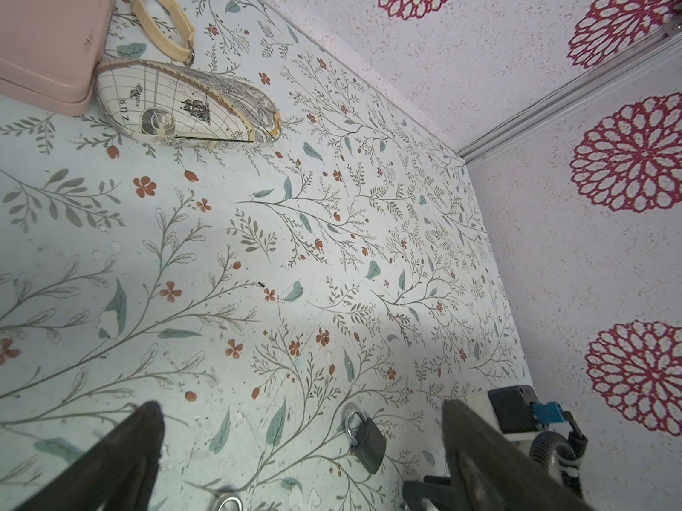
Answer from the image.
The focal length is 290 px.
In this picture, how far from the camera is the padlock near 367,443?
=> 10 in.
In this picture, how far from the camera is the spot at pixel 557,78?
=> 26 in.
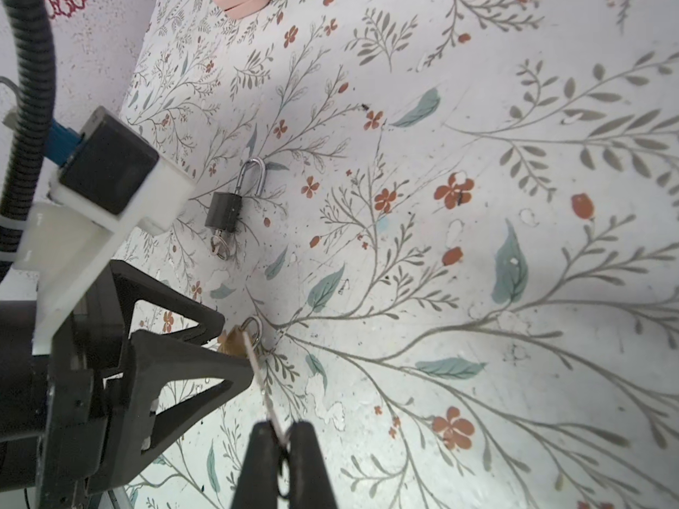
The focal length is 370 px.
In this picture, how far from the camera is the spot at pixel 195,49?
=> 16 in.
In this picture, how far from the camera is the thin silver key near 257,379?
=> 8 in.
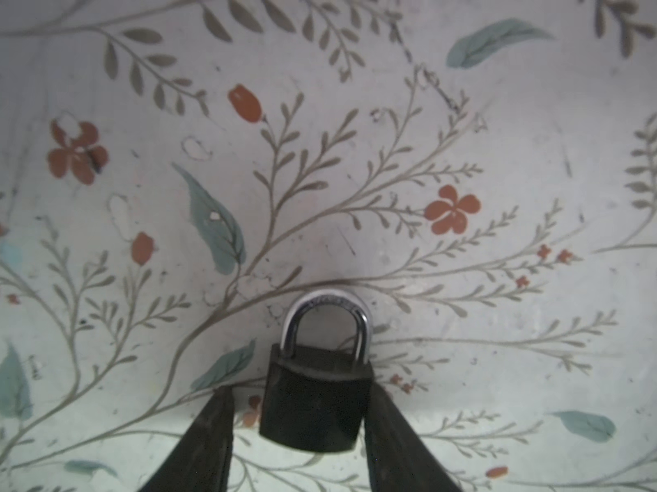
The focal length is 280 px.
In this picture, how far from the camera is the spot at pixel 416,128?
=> 3 in.
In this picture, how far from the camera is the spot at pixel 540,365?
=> 4 in.
